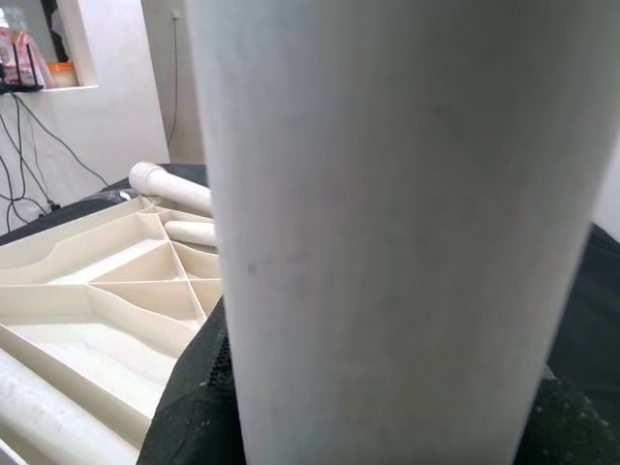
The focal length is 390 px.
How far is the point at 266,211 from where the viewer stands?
0.155ft

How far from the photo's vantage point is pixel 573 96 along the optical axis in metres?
0.042

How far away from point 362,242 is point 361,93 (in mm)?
17

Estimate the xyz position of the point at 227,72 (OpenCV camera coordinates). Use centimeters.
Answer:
(-0.9, -1.7, 4.3)

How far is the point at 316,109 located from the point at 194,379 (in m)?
0.047

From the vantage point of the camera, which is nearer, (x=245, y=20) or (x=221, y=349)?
(x=245, y=20)

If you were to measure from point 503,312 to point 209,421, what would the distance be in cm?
4.5

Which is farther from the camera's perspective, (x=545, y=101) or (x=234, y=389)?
(x=234, y=389)

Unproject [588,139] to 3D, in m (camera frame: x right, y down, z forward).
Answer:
(0.032, -0.010, 0.045)

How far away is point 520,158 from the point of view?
4.3 centimetres

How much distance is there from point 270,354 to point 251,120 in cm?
3.3

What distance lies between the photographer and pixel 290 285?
1.99 inches

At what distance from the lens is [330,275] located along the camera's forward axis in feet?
0.160

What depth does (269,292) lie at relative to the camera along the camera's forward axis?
2.05 inches

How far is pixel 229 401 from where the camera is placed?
61 millimetres

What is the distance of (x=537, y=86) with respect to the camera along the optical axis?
0.041m

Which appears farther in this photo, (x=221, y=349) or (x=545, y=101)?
(x=221, y=349)

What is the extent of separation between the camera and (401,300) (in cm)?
4.9

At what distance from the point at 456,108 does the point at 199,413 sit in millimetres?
55

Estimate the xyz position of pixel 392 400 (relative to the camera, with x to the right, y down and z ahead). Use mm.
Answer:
(12, 25, 56)
